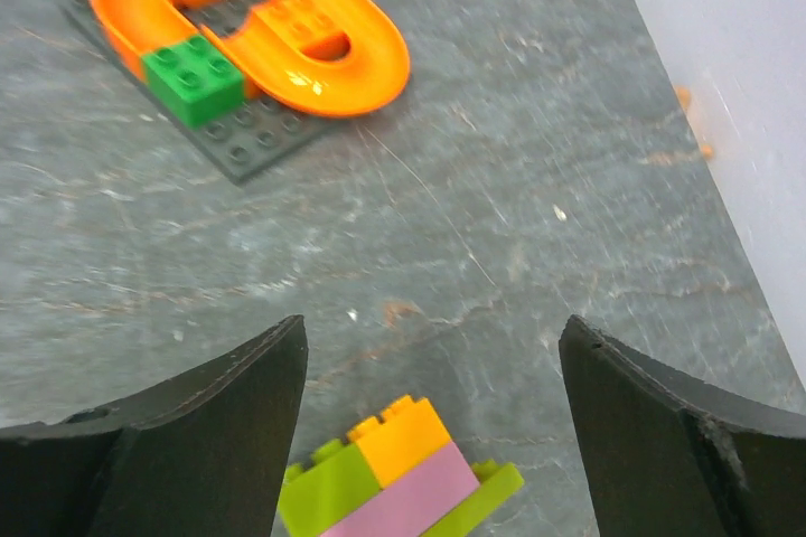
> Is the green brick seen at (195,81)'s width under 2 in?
Yep
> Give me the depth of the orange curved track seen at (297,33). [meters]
0.244 m
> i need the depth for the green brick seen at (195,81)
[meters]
0.215 m
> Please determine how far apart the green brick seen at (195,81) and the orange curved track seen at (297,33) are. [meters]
0.059 m
